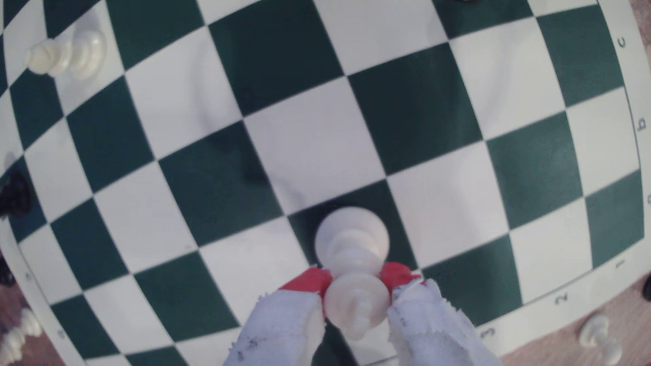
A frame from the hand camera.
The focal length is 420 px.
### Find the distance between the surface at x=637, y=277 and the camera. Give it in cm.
15.2

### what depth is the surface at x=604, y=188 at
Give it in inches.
5.5

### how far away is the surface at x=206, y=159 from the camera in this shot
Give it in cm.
13.7

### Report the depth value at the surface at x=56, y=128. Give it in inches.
5.2

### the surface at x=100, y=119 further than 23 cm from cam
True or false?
False.

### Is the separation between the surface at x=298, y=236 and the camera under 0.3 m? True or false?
True.

